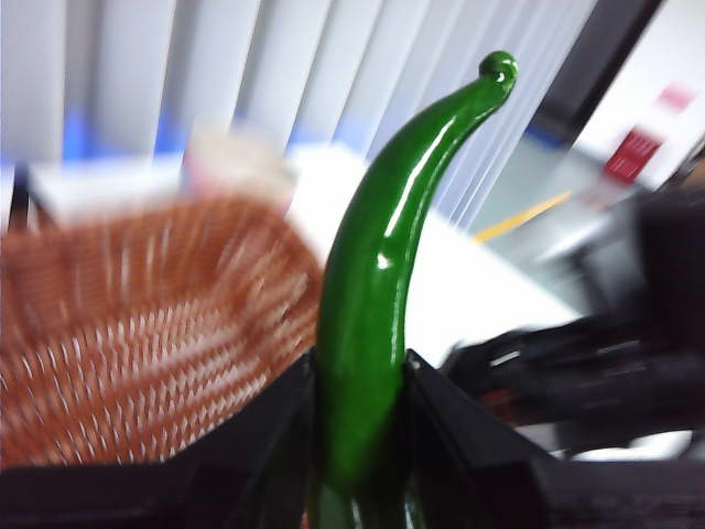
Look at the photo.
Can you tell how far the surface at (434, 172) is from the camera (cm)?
12.7

